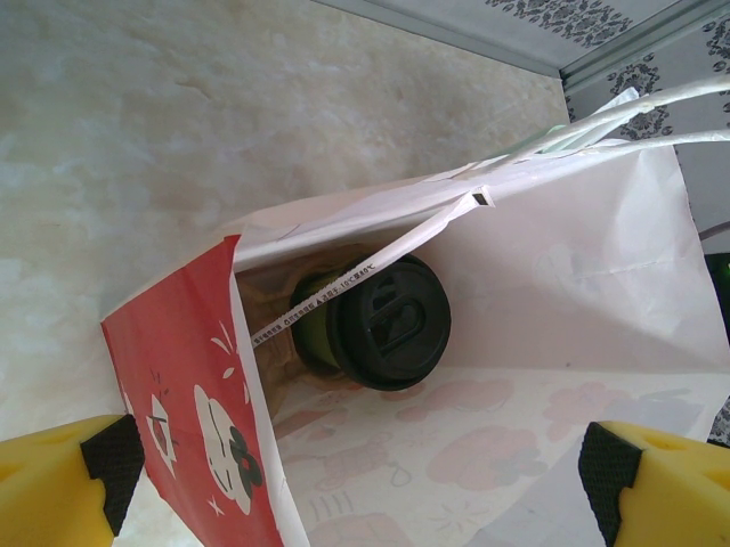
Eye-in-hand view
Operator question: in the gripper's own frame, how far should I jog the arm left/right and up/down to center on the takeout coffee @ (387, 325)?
Right by 1.6 cm, down by 7.1 cm
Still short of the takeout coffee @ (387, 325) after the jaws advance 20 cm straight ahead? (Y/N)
N
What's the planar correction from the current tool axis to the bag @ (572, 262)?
Right by 11.6 cm, down by 2.9 cm
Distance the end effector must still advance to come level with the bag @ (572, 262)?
Approx. 15.6 cm
